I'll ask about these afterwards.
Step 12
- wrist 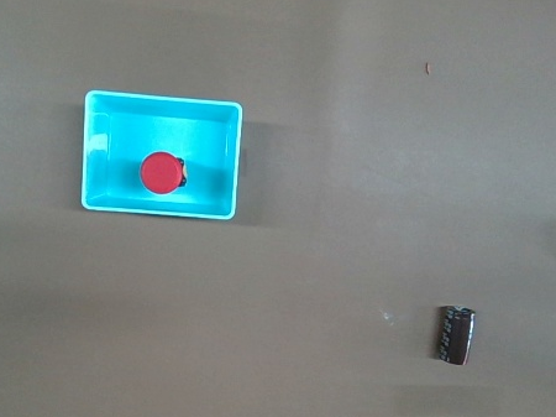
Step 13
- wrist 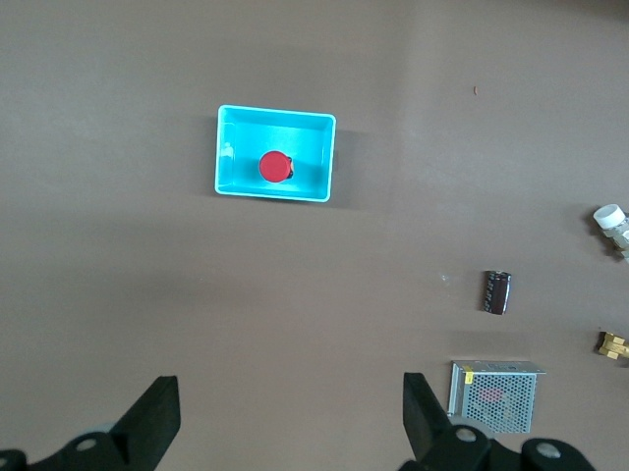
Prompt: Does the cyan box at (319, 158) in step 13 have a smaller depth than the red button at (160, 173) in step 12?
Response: No

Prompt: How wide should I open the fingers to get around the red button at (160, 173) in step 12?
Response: ~3.9 cm

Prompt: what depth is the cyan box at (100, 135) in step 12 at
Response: ~47.9 cm

